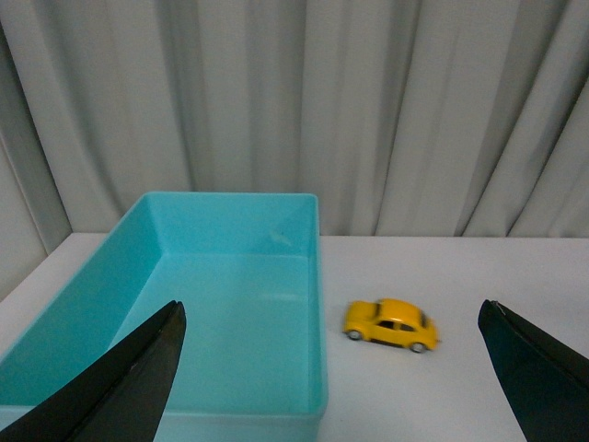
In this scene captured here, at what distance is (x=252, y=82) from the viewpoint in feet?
1.529

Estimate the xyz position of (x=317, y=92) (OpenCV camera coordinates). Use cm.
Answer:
(2.9, -17.1, 46.9)

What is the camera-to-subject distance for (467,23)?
1.363 ft

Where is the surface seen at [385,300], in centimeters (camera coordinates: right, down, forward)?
(10.4, 8.5, 42.0)

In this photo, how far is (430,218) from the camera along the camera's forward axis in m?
0.584

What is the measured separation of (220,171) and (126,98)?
153mm

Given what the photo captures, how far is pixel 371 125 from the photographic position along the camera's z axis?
1.633 feet

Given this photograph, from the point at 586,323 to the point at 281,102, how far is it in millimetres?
476

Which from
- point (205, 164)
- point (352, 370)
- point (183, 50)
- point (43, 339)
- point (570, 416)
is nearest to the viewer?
point (570, 416)

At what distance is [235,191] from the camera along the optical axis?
555mm

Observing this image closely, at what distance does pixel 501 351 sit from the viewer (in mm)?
91

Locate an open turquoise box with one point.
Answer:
[317, 276]

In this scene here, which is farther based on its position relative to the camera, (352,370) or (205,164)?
(205,164)

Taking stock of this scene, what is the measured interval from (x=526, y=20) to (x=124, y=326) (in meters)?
0.595

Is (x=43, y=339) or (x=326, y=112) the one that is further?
(x=326, y=112)

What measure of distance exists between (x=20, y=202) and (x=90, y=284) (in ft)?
0.731

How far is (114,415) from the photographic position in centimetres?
6.8

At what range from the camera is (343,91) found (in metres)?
0.469
